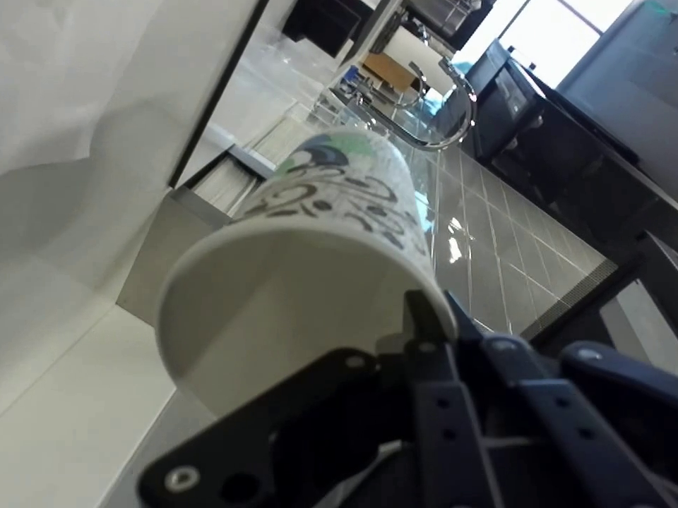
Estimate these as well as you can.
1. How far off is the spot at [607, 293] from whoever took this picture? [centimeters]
83.4 cm.
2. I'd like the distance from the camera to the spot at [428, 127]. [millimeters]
1653 mm.
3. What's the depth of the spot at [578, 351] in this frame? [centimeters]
12.0 cm.
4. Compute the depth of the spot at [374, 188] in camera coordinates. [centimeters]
16.3 cm.
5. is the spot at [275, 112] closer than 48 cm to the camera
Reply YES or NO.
NO.
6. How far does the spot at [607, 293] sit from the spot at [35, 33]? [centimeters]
86.5 cm.
